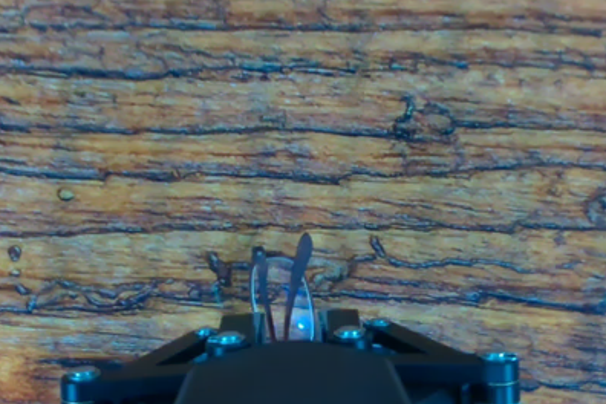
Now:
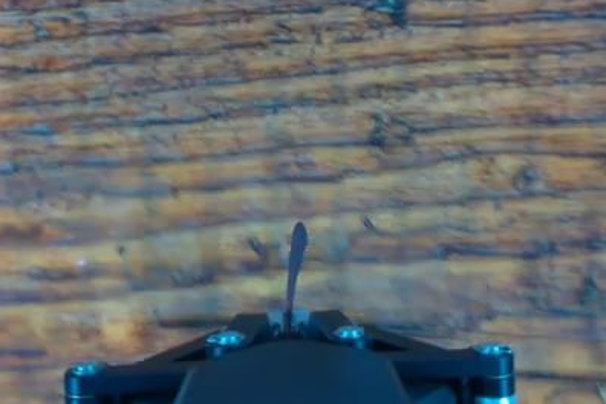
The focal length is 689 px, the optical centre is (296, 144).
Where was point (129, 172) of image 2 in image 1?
[38, 142]
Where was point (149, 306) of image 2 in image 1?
[48, 337]
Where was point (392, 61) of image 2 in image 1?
[439, 24]
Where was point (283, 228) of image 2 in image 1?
[256, 243]
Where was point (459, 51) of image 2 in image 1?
[534, 19]
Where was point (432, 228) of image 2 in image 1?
[466, 263]
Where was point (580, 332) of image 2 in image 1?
out of view
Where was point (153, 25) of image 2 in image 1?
out of view
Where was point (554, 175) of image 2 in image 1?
out of view
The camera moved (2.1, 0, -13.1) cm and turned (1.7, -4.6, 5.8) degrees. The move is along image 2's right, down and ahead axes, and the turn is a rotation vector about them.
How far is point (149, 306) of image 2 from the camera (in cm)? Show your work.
Match in image 1: (48, 337)
Lens distortion: small
Without the rotation = (48, 337) rotated by (-1.7, 4.6, -5.8) degrees = (128, 375)
Parallax in y = 375 - 306 = 69 px
Pixels from centre = 375 - 144 = 231 px
Depth = (focal length * move down - pixels from centre * move ahead) / parallax = (689 * 0 - 231 * (-13.1)) / 69 = (0 - (-3026.1)) / 69 = 3026.1 / 69 = 43.9 cm
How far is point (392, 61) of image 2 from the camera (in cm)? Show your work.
Match in image 1: (439, 24)
Lens distortion: small
Without the rotation = (439, 24) rotated by (-1.7, 4.6, -5.8) degrees = (485, 26)
Parallax in x = 485 - 392 = 93 px
Pixels from centre = 485 - 296 = 189 px
Depth = (focal length * move right - pixels from centre * move ahead) / parallax = (689 * 2.1 - 189 * (-13.1)) / 93 = (1446.9 - (-2475.9)) / 93 = 3922.8 / 93 = 42.2 cm
